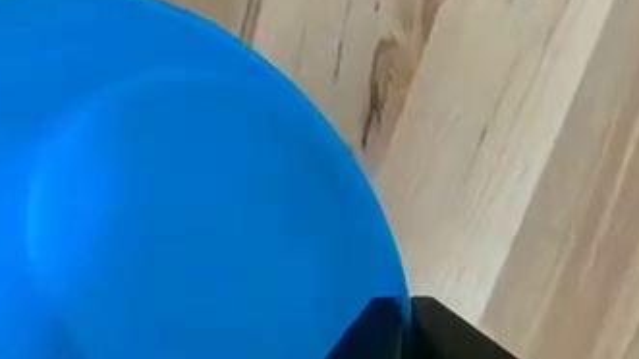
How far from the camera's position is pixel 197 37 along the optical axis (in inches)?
4.78

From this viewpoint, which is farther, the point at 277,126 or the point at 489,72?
the point at 489,72

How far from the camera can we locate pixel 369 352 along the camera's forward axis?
80 millimetres

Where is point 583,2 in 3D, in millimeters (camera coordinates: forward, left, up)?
(175, -75, 50)

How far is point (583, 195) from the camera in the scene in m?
0.182

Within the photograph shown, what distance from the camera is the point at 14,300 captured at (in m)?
0.161

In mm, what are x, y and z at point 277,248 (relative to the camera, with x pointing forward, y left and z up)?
(148, 10, -16)

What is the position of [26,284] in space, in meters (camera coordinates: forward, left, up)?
(0.164, 0.076, -0.027)

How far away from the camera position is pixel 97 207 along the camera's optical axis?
160mm

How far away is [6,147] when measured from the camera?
0.149 m

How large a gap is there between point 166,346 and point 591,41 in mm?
143

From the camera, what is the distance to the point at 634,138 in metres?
0.177

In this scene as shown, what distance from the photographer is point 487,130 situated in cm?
18.4

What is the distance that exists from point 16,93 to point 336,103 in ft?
0.286

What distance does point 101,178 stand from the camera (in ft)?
0.520

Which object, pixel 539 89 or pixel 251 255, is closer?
pixel 251 255

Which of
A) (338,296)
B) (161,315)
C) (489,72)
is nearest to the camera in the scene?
(338,296)

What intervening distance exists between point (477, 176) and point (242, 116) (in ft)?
0.254

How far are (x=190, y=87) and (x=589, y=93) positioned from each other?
11.2 cm

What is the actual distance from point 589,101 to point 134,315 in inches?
5.49

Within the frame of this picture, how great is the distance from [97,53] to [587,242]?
0.143m

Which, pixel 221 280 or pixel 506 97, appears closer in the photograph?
pixel 221 280

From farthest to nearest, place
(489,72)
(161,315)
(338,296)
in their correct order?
1. (489,72)
2. (161,315)
3. (338,296)
